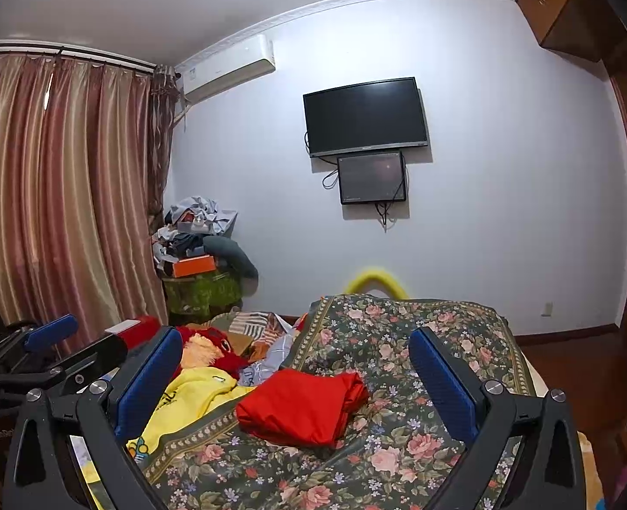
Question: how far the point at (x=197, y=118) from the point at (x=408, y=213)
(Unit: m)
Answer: 1.834 m

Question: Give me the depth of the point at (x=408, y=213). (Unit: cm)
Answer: 152.1 cm

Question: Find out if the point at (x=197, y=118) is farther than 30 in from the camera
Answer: yes

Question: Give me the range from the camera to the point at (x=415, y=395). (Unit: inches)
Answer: 19.5 in

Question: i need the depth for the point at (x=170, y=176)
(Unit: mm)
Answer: 2097 mm

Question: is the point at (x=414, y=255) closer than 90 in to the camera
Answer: yes

